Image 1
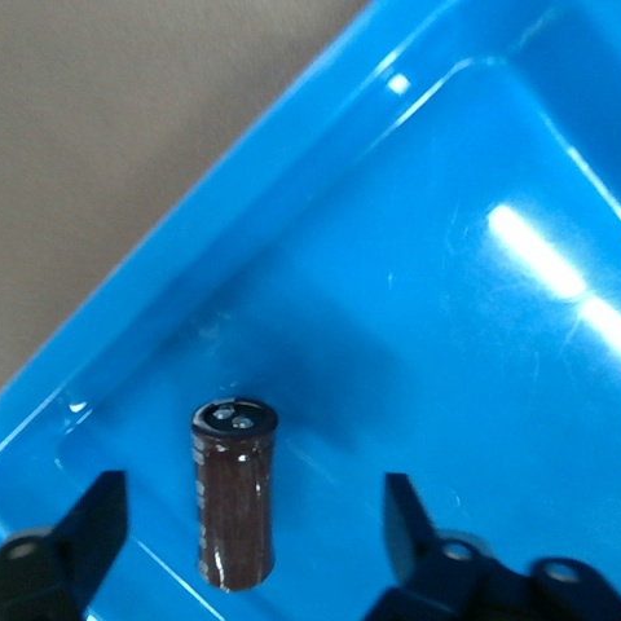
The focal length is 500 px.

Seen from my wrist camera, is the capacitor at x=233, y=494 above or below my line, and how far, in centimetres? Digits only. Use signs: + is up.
0.4

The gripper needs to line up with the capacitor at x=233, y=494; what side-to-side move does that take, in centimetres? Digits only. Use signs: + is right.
-0.7

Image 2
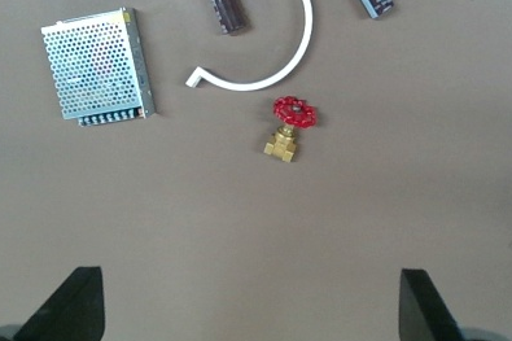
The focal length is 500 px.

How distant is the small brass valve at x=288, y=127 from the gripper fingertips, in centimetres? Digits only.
43.2

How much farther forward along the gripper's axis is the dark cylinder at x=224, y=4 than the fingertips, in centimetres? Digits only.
41.3

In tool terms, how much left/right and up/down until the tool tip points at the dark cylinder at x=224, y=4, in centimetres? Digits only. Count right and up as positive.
-5.5, 14.1

